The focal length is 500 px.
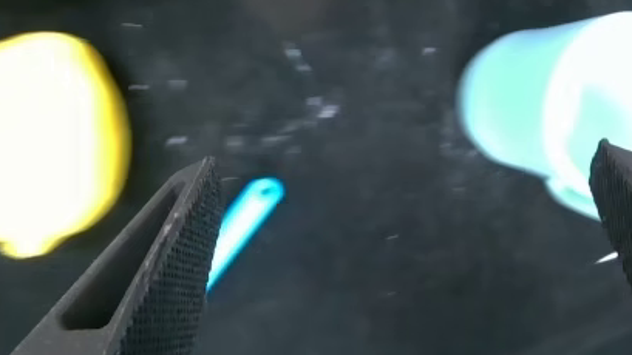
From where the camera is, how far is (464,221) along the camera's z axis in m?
0.30

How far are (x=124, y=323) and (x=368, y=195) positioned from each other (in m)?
0.21

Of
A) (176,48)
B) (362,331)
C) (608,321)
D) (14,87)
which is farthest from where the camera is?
(608,321)

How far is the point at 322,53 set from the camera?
0.868 ft

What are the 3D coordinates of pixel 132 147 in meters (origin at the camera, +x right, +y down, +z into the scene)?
(-0.089, -0.015, 0.254)

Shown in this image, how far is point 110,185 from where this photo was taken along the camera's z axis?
0.723 ft

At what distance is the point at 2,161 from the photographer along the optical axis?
0.19m

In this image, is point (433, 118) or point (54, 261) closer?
point (54, 261)

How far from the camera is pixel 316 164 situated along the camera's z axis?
0.28 meters

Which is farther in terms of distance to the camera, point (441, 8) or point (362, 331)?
point (362, 331)

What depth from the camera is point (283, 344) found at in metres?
0.29

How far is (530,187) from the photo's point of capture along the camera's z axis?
1.015 feet

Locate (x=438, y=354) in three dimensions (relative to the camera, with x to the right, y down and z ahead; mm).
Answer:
(80, 115, 317)

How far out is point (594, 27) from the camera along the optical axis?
0.19 m

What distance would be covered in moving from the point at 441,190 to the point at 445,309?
0.259 ft

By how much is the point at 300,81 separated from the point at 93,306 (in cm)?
19.6

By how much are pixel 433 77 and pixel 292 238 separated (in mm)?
121
